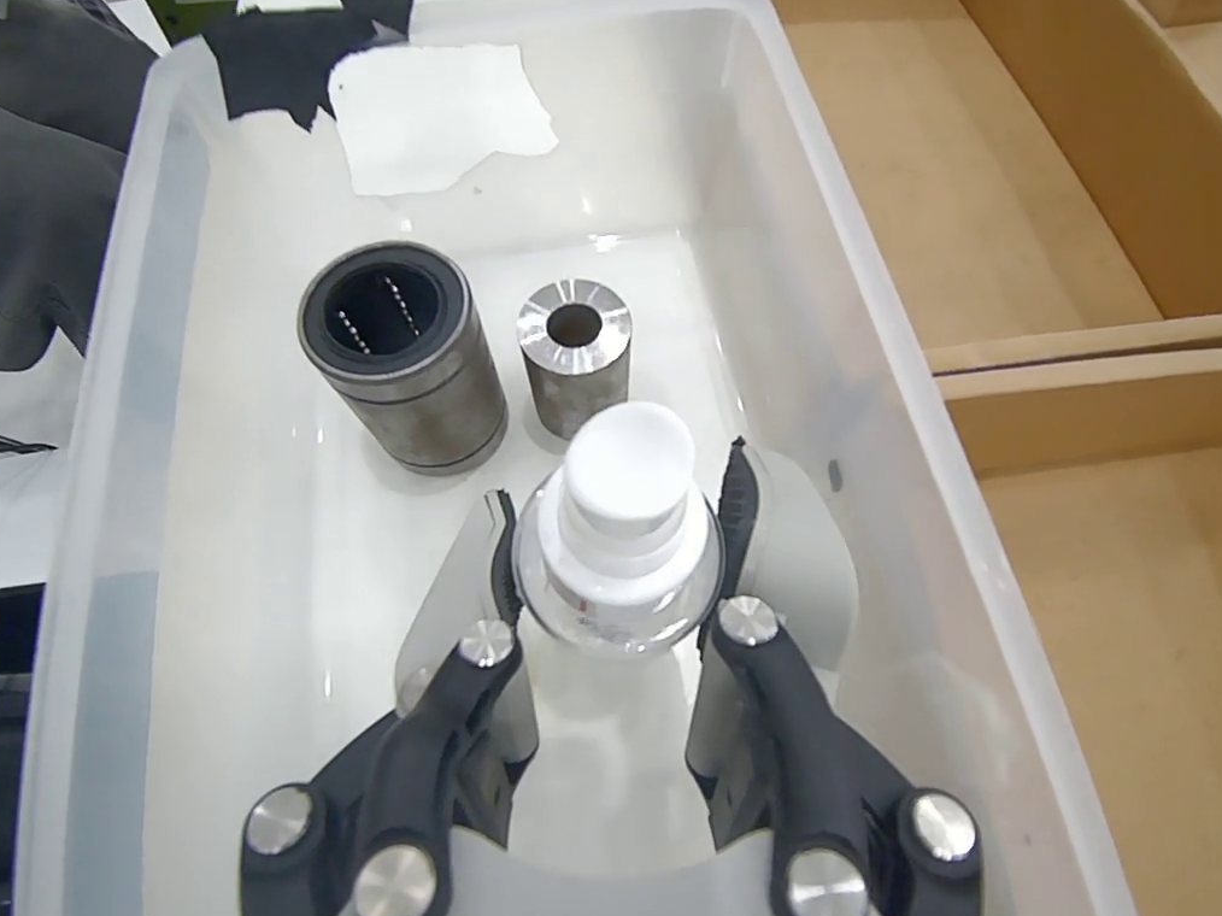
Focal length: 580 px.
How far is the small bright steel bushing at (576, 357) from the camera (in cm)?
19.2
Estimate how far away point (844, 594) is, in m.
0.100
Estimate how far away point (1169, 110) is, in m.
0.235
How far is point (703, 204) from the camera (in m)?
0.252
